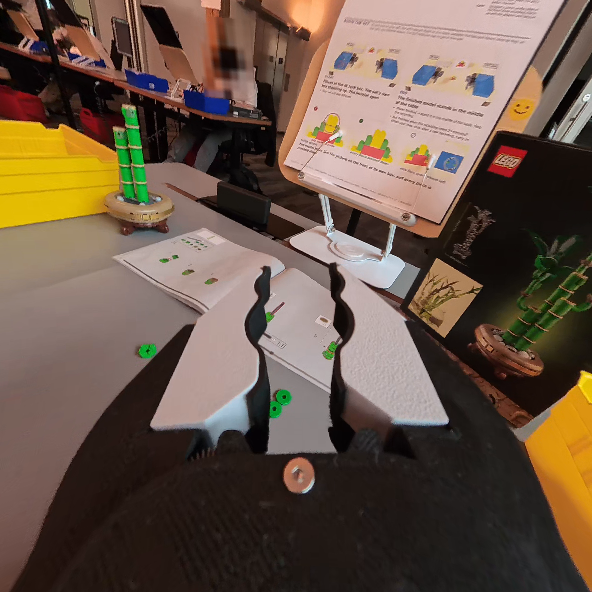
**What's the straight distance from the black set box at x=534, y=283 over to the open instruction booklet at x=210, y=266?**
0.412 metres

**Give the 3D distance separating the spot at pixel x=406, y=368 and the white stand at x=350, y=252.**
0.492 metres

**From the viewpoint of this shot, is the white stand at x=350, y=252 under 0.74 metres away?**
yes

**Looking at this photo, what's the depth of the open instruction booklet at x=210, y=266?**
0.426 metres

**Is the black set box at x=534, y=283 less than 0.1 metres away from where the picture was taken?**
no

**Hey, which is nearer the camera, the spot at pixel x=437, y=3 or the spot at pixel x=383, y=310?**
the spot at pixel x=383, y=310

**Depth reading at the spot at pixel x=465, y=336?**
0.320 metres

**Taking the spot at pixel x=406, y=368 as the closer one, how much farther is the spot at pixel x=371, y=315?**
0.021 metres

